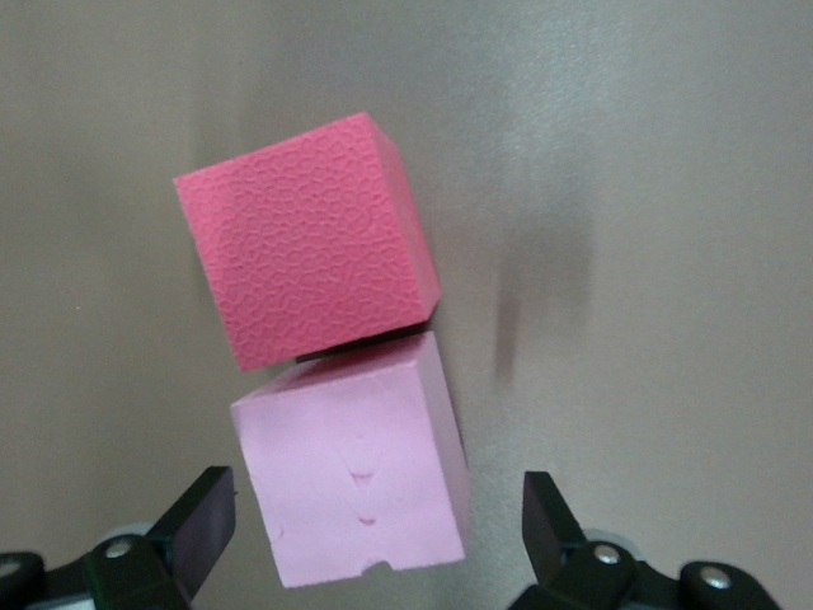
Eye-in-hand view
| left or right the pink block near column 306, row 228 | left |
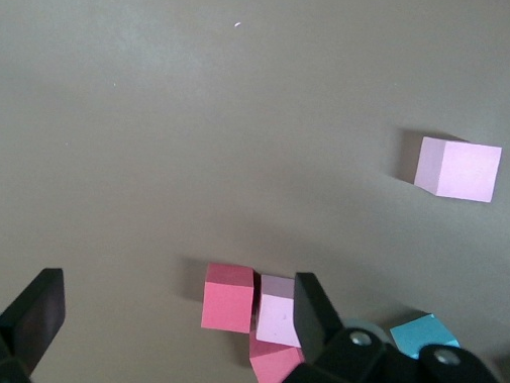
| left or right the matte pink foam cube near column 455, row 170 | right |
